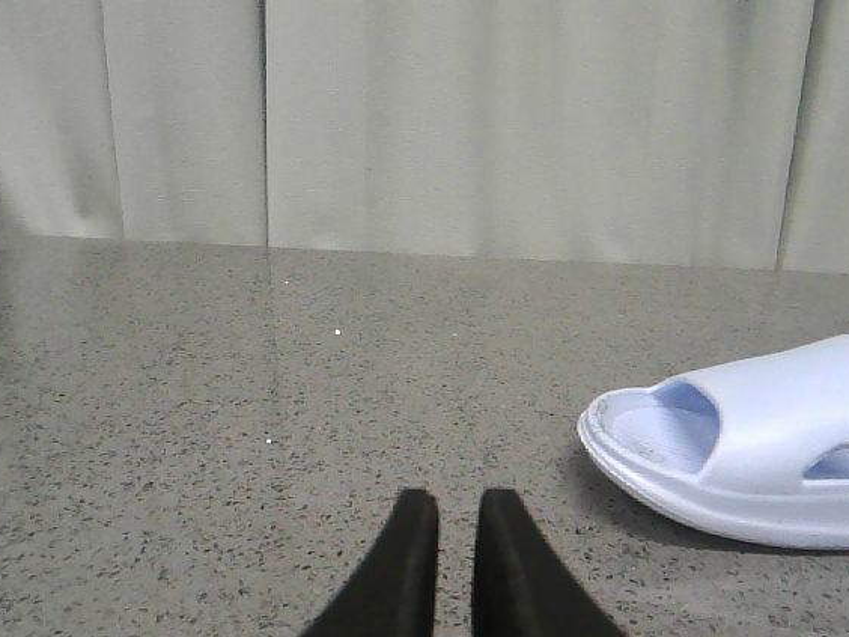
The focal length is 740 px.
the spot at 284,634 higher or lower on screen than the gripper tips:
lower
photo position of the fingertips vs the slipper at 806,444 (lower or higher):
lower
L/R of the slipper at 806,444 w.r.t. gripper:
right
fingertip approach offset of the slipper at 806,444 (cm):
13.6
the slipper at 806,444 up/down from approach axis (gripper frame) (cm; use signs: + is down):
5.9
